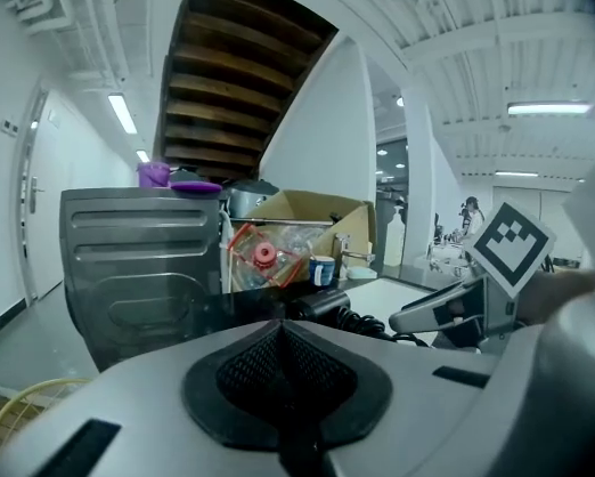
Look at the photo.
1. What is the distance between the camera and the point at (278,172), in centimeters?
~199.1 centimeters.
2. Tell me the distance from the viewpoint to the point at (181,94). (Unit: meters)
~1.100 meters.
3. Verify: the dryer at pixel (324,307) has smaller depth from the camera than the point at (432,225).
Yes.
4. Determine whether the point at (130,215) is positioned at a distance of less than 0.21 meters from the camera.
No.
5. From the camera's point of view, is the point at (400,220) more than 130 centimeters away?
No.
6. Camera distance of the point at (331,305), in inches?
~11.6 inches.
